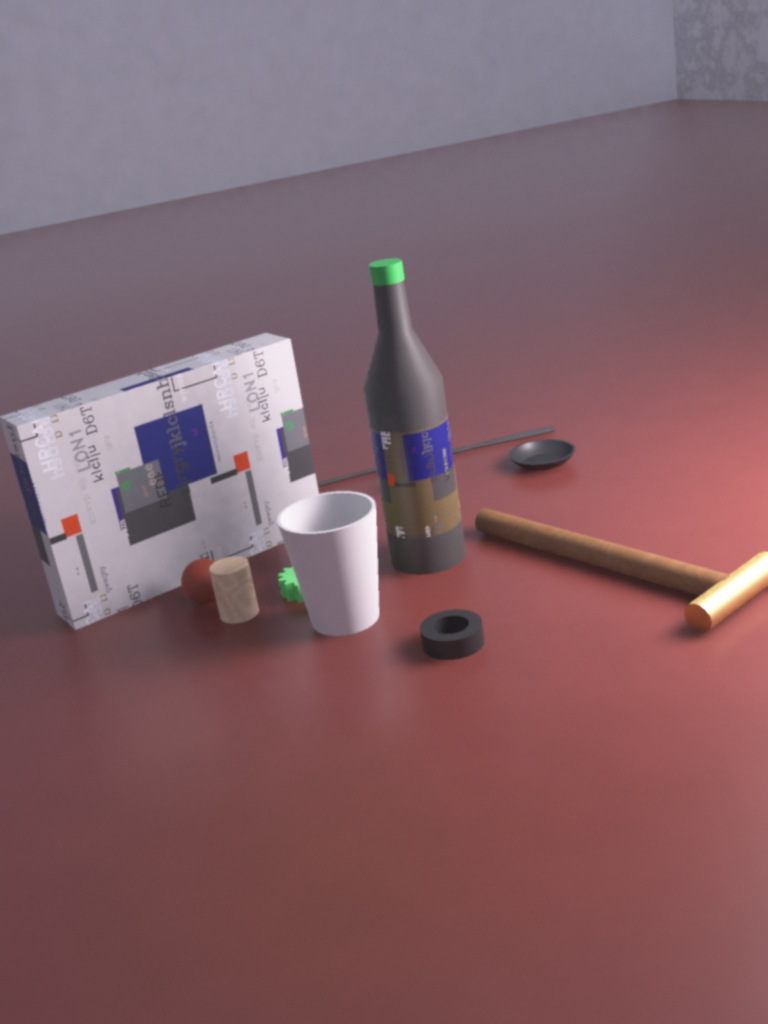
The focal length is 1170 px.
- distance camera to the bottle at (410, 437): 43.0 inches.
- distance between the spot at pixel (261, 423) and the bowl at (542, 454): 14.0 inches.
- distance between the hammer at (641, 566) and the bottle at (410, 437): 9.5 inches.
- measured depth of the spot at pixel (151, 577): 46.6 inches.
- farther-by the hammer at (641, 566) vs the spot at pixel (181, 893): 11.1 inches.
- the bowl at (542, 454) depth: 54.4 inches.
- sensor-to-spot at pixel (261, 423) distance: 47.8 inches.
